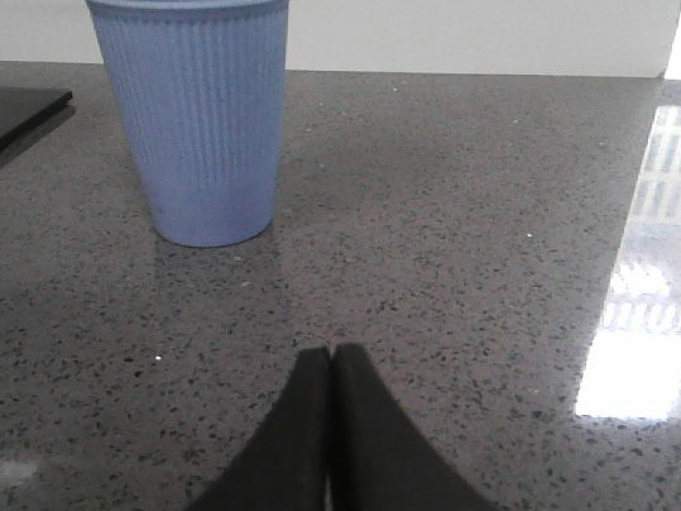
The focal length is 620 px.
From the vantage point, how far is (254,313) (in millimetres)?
241

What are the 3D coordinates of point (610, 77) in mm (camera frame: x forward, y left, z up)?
(512, -225, 148)

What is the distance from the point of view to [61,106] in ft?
1.46

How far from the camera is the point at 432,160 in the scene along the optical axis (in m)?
0.38

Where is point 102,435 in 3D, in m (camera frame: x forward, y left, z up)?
(0.190, 0.071, -0.054)

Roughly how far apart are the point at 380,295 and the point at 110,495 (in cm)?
12.2

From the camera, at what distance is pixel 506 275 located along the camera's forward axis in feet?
0.88

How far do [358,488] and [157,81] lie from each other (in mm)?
200

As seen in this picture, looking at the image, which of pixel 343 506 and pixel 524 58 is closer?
pixel 343 506

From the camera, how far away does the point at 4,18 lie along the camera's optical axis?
0.54 m

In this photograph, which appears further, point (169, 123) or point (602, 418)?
point (169, 123)

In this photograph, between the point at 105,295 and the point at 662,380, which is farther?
the point at 105,295

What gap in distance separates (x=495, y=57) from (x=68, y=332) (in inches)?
17.23

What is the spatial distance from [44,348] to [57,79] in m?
0.36

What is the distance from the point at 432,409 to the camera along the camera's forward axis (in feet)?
0.66

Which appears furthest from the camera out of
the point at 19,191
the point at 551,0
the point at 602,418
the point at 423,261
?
the point at 551,0

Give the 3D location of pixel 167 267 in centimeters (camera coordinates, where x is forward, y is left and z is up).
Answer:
(26.8, 7.5, -0.5)

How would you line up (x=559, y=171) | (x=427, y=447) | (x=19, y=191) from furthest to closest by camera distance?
(x=559, y=171) > (x=19, y=191) > (x=427, y=447)

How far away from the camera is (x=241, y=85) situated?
0.24 meters

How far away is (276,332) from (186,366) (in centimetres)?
3.5

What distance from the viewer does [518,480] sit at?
178 mm

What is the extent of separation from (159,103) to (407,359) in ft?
0.45

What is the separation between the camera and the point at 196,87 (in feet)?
0.76
